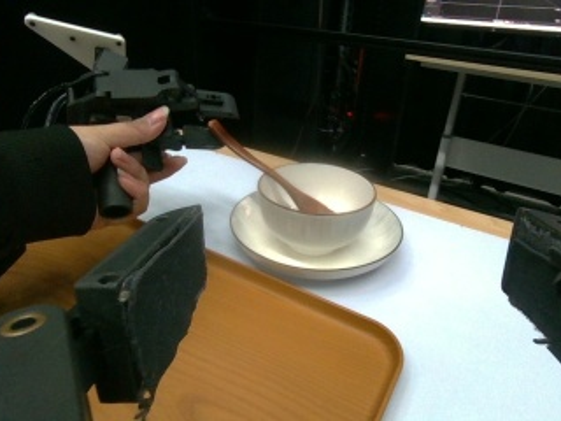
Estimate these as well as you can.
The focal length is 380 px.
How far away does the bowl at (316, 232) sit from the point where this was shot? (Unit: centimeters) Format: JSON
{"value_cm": 33.6}
